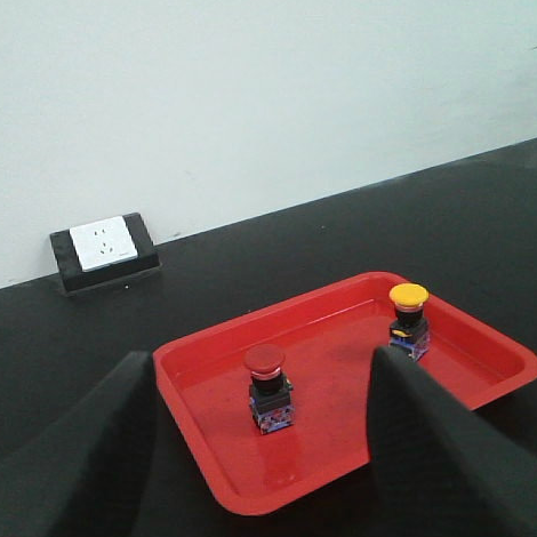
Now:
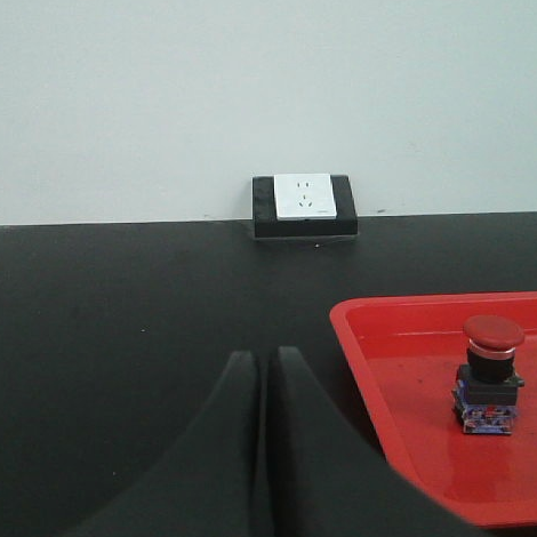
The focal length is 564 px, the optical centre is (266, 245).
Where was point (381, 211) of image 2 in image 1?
[176, 235]
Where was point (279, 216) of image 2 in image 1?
[84, 268]
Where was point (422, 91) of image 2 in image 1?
[184, 129]
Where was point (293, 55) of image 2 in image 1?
[58, 118]
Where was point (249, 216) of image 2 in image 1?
[55, 271]
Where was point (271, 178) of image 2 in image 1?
[67, 232]
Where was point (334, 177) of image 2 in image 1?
[127, 217]
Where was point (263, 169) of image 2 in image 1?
[58, 225]
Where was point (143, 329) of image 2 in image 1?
out of view
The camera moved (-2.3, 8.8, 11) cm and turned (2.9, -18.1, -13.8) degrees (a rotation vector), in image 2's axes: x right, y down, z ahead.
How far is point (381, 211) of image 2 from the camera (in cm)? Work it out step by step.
In image 1: (176, 235)
Lens distortion: small
Corrected for the turn = (176, 235) rotated by (-2.9, 18.1, 13.8) degrees = (356, 264)
Shift in y = 264 - 211 = 53 px
Pixels from centre = 264 - 245 = 19 px
Depth = (focal length * move down - pixels from centre * move ahead) / shift = (564 * 8.8 - 19 * 11) / 53 = (4963.2 - 209) / 53 = 4754.2 / 53 = 89.7 cm
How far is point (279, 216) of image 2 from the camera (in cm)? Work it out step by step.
In image 1: (84, 268)
Lens distortion: small
Corrected for the turn = (84, 268) rotated by (-2.9, 18.1, 13.8) degrees = (263, 274)
Shift in y = 274 - 216 = 58 px
Pixels from centre = 274 - 245 = 29 px
Depth = (focal length * move down - pixels from centre * move ahead) / shift = (564 * 8.8 - 29 * 11) / 58 = (4963.2 - 319) / 58 = 4644.2 / 58 = 80.1 cm
